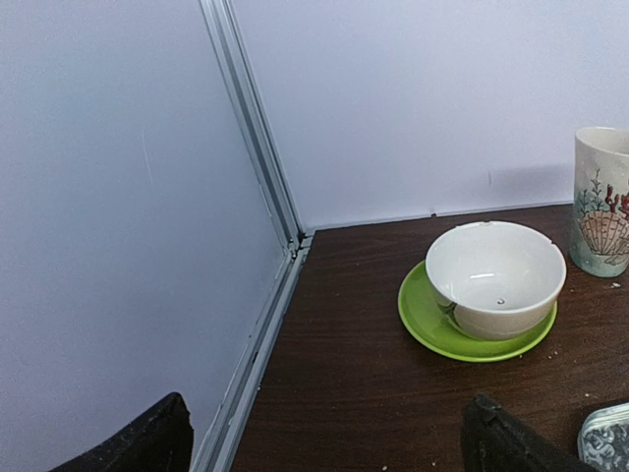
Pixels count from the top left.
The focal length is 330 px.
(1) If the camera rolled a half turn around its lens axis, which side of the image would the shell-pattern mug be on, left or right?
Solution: Left.
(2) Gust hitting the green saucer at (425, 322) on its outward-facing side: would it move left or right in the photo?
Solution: Left.
